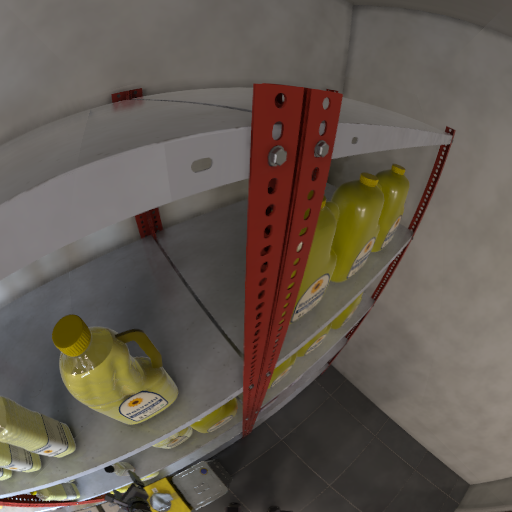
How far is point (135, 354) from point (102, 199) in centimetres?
49.4

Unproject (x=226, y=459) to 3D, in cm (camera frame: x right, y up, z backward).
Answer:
(-23.2, -160.4, -138.6)

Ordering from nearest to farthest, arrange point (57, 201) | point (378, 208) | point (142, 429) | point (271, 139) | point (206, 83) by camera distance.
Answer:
point (57, 201), point (271, 139), point (142, 429), point (378, 208), point (206, 83)

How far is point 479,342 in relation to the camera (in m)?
0.830

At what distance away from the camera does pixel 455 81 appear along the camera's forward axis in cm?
53.3

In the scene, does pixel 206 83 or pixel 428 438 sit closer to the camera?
pixel 206 83

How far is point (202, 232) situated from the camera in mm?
812

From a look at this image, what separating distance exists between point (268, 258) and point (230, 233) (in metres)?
0.616

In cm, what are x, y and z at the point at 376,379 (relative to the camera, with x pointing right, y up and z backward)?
(100.1, -102.6, -162.0)

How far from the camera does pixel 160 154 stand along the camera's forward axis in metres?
0.101

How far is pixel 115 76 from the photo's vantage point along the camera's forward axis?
1.403 feet

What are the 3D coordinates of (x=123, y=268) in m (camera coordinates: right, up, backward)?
(-0.412, -0.039, -0.661)

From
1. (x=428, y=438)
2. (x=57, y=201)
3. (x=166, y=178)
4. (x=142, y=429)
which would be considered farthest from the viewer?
(x=428, y=438)

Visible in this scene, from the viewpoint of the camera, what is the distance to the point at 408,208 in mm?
1000

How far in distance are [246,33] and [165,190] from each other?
83.4cm

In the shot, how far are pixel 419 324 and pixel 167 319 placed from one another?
137.3 cm

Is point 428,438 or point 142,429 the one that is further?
point 428,438

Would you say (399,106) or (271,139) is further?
(399,106)

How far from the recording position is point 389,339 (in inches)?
54.80

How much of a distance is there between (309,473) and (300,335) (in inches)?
68.83

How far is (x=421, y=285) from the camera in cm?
108.1

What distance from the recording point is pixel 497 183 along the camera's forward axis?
582mm

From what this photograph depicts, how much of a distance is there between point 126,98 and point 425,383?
2160mm
